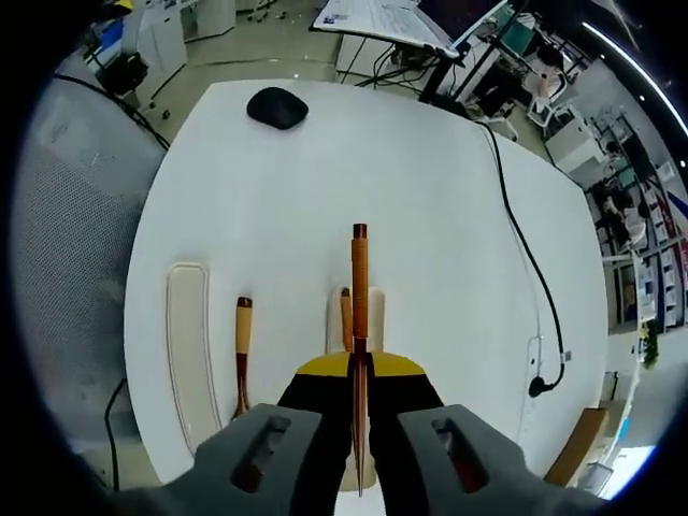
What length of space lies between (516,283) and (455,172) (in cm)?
20.2

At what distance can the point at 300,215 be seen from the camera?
0.807 feet

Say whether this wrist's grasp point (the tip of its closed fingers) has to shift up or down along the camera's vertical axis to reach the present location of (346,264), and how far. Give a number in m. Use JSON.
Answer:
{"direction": "up", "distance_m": 0.041}

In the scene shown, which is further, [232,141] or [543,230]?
[543,230]

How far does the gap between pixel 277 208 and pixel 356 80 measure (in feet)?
6.058

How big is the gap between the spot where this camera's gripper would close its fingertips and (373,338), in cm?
8.7

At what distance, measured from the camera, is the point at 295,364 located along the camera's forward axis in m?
0.199

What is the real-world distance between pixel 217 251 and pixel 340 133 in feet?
0.742

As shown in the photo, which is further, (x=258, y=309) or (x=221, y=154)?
(x=221, y=154)

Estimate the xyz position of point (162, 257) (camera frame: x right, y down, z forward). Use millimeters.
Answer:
(-222, 7, 194)

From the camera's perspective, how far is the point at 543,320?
0.935 ft

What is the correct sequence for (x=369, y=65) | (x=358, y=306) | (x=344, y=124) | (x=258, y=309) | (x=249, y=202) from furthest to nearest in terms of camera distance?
1. (x=369, y=65)
2. (x=344, y=124)
3. (x=249, y=202)
4. (x=258, y=309)
5. (x=358, y=306)

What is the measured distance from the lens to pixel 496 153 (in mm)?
378

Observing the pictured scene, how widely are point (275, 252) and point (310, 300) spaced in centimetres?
6.2

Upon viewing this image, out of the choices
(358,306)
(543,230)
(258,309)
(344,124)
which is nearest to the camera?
(358,306)

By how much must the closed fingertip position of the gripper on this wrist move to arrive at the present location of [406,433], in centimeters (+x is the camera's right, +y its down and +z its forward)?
(0.3, -0.5, -8.1)

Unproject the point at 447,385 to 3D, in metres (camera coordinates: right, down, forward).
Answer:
(0.113, 0.161, 0.222)

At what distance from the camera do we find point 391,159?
11.75 inches

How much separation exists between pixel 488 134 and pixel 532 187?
0.513 feet

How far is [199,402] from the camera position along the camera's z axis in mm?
158

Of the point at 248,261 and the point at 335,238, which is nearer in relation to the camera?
the point at 248,261

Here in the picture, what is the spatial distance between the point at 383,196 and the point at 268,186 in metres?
0.141

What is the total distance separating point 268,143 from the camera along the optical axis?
0.873 feet

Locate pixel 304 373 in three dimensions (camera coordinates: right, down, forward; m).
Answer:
(-0.020, 0.050, 0.082)

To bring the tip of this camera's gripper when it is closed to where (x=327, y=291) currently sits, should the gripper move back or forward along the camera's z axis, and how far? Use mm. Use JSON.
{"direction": "forward", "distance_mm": 100}

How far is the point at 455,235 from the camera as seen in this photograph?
0.284 meters

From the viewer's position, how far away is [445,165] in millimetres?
322
